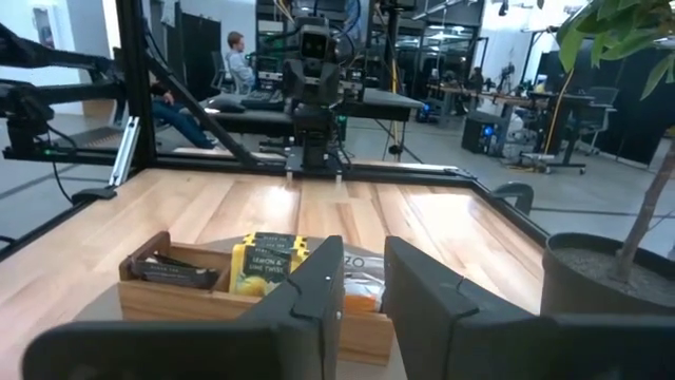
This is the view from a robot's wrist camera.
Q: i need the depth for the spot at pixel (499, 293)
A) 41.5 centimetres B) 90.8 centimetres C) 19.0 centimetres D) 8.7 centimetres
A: A) 41.5 centimetres
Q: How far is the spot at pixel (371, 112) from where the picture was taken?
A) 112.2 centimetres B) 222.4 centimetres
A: A) 112.2 centimetres
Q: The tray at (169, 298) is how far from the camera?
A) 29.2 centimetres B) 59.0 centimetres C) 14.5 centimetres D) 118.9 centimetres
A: A) 29.2 centimetres
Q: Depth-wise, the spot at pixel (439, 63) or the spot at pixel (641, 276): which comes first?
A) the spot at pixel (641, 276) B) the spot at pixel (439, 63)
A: A) the spot at pixel (641, 276)
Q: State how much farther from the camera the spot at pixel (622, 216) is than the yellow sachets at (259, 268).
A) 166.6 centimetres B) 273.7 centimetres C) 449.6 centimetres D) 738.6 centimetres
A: B) 273.7 centimetres
